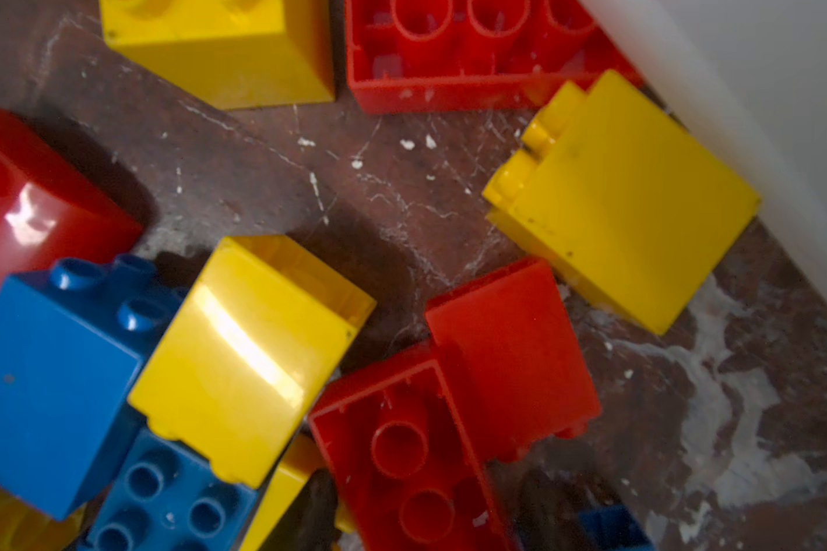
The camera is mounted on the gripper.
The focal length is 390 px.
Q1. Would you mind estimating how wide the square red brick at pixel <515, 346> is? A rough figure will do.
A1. ~1 in

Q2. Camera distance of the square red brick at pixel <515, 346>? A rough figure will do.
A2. ~4 in

